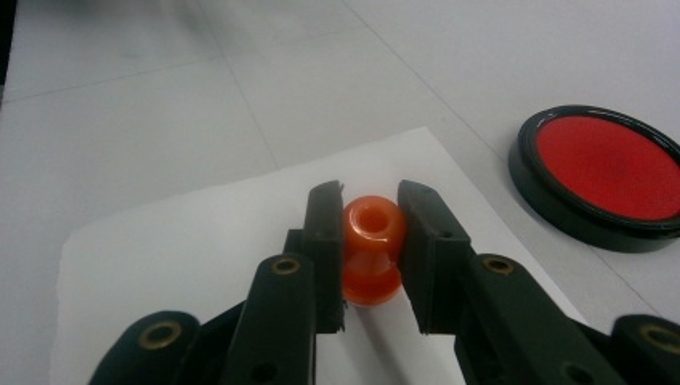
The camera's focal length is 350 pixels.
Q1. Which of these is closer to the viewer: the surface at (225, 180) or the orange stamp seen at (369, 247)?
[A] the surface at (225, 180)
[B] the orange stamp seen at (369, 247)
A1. B

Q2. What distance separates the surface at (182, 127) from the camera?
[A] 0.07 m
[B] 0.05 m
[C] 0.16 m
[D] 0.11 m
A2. C

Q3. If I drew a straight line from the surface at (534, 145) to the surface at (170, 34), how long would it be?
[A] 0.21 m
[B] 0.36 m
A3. A

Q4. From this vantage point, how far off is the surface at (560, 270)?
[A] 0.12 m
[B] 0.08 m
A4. A

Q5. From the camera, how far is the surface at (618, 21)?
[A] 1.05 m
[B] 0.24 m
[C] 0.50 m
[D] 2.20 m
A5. B

